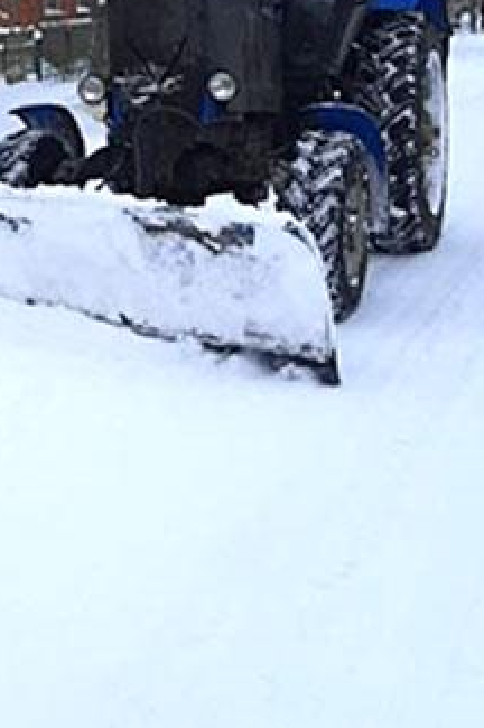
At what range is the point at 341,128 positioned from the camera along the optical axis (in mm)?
8184

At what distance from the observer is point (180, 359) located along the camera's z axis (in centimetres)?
702

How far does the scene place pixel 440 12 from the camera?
10.2m

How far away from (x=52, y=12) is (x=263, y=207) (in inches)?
1137

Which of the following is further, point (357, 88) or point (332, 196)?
point (357, 88)

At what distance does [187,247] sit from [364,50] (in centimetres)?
266

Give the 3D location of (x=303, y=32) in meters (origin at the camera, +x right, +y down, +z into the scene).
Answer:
(0.31, -1.64, 8.56)

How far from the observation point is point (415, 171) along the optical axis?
9092mm

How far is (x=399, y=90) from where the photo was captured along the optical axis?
9.00 meters

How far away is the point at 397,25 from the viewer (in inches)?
365

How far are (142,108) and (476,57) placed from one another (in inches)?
1037

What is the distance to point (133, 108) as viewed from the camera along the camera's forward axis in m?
8.07

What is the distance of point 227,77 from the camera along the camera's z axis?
7.90m

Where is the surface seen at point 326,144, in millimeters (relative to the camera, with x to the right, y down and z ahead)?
(378, -987, 7773)

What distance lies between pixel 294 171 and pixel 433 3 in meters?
2.87

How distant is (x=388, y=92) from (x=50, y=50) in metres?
19.3

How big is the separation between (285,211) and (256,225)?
0.61m

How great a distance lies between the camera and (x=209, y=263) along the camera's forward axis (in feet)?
22.7

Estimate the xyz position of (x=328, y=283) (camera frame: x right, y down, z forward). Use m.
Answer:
(0.36, -0.34, 7.31)
